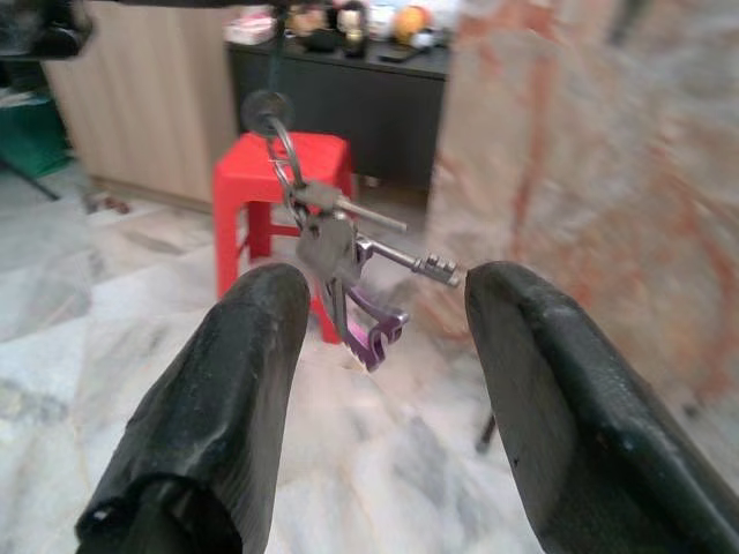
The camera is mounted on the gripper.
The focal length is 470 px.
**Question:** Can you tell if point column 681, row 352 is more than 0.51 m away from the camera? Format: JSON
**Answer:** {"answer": true}

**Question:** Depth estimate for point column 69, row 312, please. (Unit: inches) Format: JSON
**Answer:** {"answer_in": 48.4}

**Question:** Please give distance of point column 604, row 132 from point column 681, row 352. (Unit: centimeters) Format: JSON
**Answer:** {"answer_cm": 40.7}

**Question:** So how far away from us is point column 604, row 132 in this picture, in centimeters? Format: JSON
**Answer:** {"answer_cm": 64.5}

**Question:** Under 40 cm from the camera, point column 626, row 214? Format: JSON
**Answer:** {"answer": false}

